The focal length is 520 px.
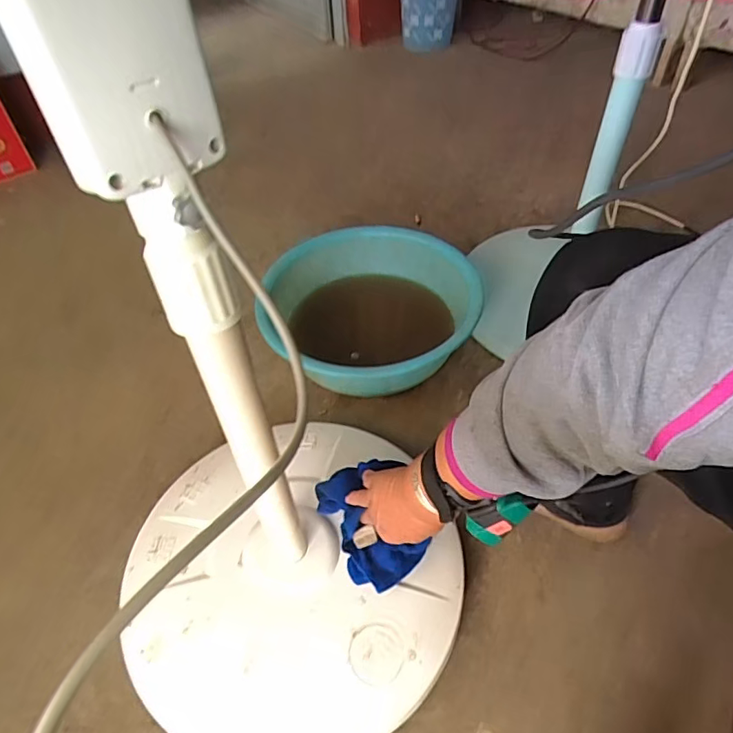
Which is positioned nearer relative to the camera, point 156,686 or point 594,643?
point 156,686

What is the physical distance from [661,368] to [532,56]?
1.996 meters

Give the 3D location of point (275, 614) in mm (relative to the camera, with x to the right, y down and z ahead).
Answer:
(-107, 291, 613)

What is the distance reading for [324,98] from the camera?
1424 mm

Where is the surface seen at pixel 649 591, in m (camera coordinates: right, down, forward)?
(0.365, 0.290, 0.673)

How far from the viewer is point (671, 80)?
1681 mm

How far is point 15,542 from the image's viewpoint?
0.743 metres

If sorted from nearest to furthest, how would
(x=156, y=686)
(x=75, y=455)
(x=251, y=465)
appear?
(x=251, y=465), (x=156, y=686), (x=75, y=455)

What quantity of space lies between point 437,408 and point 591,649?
1.312ft

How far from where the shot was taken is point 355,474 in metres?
0.687

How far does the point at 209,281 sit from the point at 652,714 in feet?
2.180

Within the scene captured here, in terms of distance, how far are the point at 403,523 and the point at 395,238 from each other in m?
0.610

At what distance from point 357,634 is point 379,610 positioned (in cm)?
3.7

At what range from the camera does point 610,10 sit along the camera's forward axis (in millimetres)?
1660

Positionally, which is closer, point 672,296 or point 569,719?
point 672,296

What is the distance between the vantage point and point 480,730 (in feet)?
1.922

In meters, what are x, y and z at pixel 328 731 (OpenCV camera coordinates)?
(-0.041, 0.392, 0.561)

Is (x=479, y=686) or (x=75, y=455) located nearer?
(x=479, y=686)

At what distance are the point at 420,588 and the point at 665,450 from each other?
0.431 meters

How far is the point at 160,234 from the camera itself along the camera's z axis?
0.325 meters

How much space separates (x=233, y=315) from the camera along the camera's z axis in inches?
14.50

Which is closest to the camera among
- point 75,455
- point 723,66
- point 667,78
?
point 75,455

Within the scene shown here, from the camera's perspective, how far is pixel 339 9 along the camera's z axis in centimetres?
196.4
